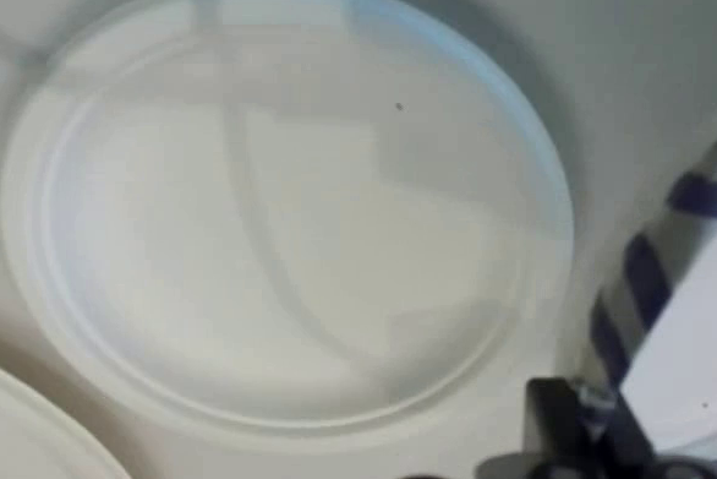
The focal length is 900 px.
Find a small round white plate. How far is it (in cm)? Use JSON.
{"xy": [286, 211], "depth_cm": 23.9}
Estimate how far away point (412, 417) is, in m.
0.28
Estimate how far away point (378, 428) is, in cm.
28.5
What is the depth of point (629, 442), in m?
0.14
